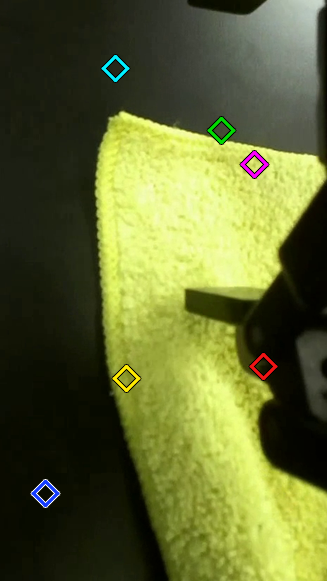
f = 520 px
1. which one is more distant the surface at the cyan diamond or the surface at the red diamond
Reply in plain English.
From the camera's viewpoint, the farther of the surface at the cyan diamond and the surface at the red diamond is the surface at the cyan diamond.
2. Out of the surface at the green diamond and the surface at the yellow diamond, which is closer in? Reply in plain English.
The surface at the green diamond and the surface at the yellow diamond differ in depth, and the closer of them is the surface at the yellow diamond.
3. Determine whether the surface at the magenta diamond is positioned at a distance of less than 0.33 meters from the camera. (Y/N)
Y
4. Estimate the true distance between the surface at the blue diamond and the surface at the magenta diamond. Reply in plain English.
The surface at the magenta diamond lies at a distance from the surface at the blue diamond of about 0.127 meters.
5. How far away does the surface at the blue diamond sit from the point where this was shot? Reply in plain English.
From where the picture was taken, the surface at the blue diamond is about 0.141 meters away.
